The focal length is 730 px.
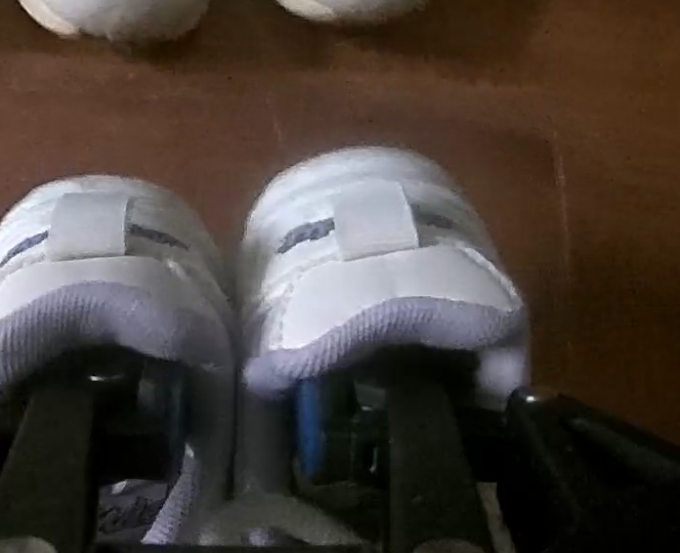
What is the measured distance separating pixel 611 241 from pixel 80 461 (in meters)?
0.250

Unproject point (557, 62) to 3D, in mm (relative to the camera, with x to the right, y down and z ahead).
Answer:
(91, -85, 277)

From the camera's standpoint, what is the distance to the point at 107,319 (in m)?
0.093

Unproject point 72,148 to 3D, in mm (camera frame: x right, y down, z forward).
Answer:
(-85, -40, 217)

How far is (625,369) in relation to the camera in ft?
0.901

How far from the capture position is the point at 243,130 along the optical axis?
9.19 inches

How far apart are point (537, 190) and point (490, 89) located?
0.042 meters

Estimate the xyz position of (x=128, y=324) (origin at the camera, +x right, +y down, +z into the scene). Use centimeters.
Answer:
(-2.8, 0.7, 9.3)

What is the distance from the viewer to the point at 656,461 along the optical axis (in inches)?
3.02

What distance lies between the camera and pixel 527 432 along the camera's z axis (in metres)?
0.085

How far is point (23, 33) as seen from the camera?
21.6cm

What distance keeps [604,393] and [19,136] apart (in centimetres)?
23.4

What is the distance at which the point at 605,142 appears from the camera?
0.281 metres

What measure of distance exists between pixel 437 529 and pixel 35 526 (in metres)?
0.037

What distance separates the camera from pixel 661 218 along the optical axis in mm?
288

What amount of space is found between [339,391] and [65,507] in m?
0.045

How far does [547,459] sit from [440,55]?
0.208 meters

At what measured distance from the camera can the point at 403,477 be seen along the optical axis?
74 millimetres
